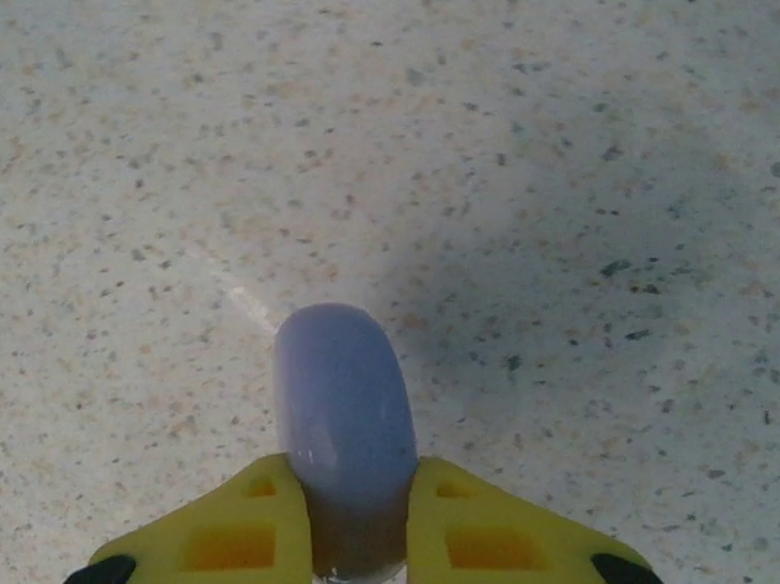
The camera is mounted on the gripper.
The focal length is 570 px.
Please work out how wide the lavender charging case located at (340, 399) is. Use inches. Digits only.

0.8

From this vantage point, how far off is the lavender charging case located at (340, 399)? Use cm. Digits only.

8.5

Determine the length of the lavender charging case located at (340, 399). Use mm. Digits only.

45

